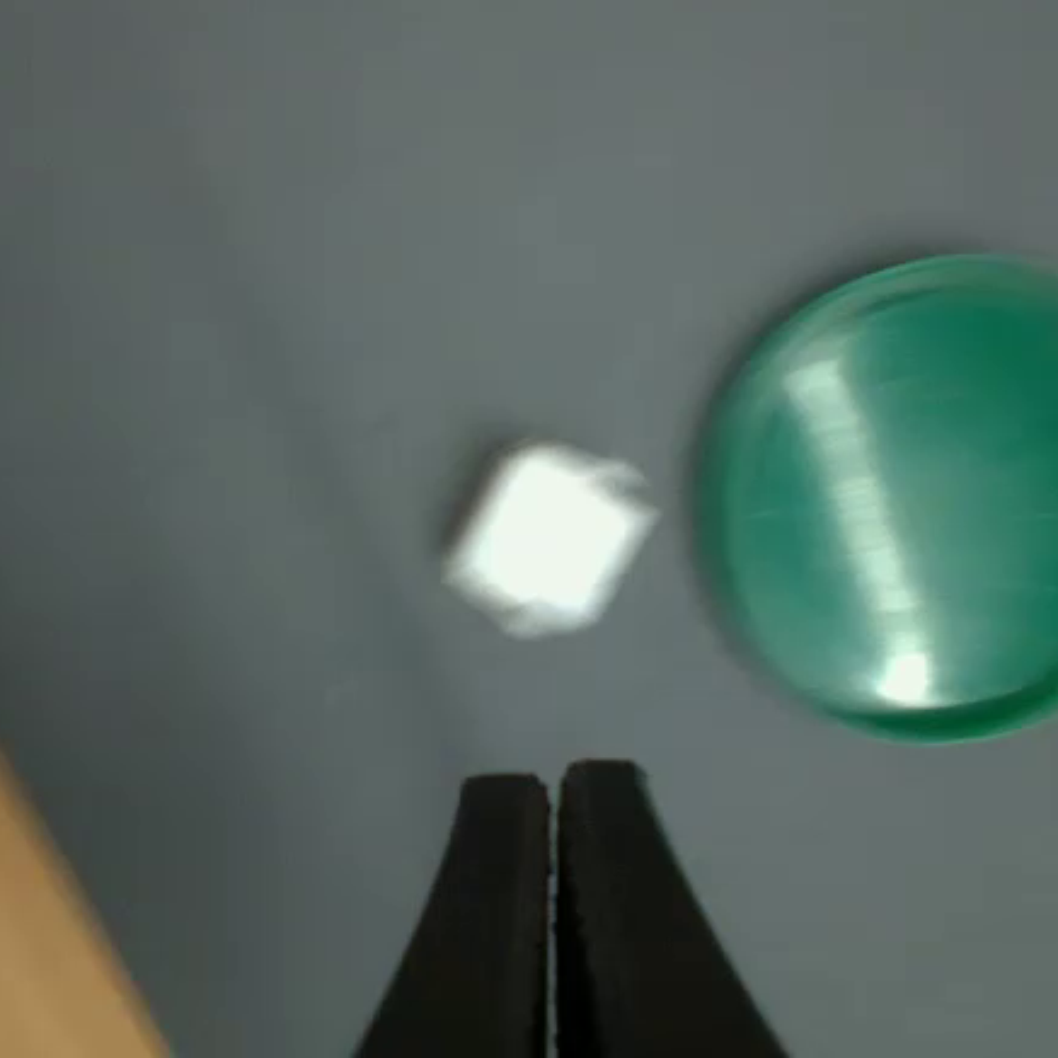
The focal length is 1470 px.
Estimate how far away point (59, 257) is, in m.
0.231
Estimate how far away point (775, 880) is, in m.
0.264
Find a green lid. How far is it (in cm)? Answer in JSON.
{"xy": [940, 492], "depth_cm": 25.6}
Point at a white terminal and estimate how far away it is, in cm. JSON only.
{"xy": [548, 536], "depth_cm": 24.0}
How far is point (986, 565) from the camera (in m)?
0.259
